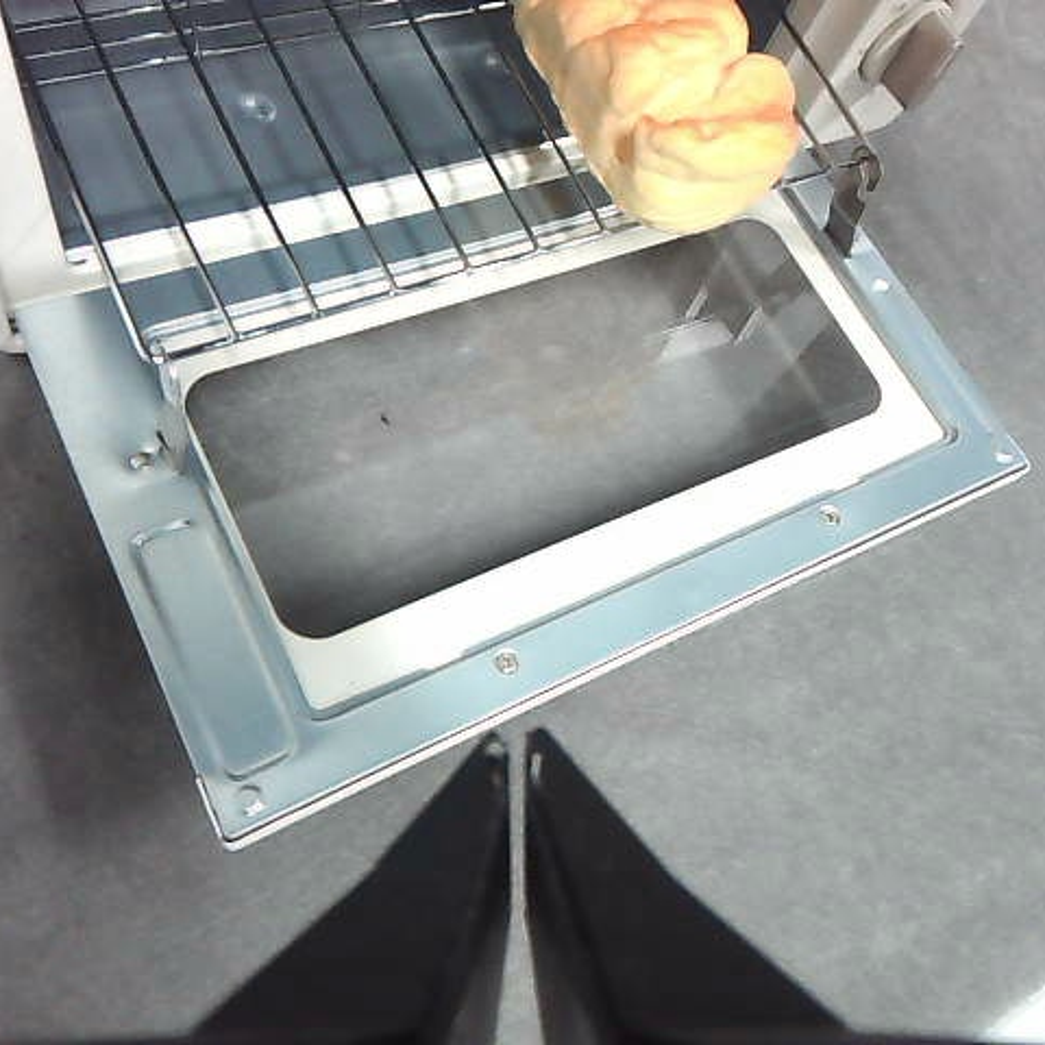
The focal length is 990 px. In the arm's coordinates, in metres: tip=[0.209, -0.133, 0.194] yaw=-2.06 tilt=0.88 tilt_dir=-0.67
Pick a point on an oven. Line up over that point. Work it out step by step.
Oven: at (432, 436)
Where the gripper would land: (396, 908)
Offset right in the picture ≈ 0.003 m
Offset up in the picture ≈ 0.154 m
Picture right, in the arm's axes = (cos(yaw), sin(yaw)) = (cos(-2.06), sin(-2.06)) = (-0.470, -0.883)
Picture up, in the arm's axes = (-sin(yaw), cos(yaw)) = (0.883, -0.470)
Move = offset right × picture right + offset up × picture up = 0.003 × (-0.470, -0.883) + 0.154 × (0.883, -0.470) = (0.135, -0.075) m
Target = tip + move = (0.209, -0.133) + (0.135, -0.075) = (0.344, -0.208) m
Length of the move = √(0.135² + (-0.075)²) = 0.154 m
Lined up before moving (within 0.02 m)? 0.154 ≥ 0.02, so no
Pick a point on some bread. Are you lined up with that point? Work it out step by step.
Bread: at (680, 118)
Where the gripper would land: (396, 908)
Offset right in the picture ≈ 0.056 m
Offset up in the picture ≈ 0.188 m
Picture right, in the arm's axes = (cos(yaw), sin(yaw)) = (cos(-2.06), sin(-2.06)) = (-0.470, -0.883)
Picture up, in the arm's axes = (-sin(yaw), cos(yaw)) = (0.883, -0.470)
Move = offset right × picture right + offset up × picture up = 0.056 × (-0.470, -0.883) + 0.188 × (0.883, -0.470) = (0.140, -0.138) m
Target = tip + move = (0.209, -0.133) + (0.140, -0.138) = (0.349, -0.271) m
Length of the move = √(0.140² + (-0.138)²) = 0.197 m
Lined up (within 0.02 m)? 0.197 ≥ 0.02, so no
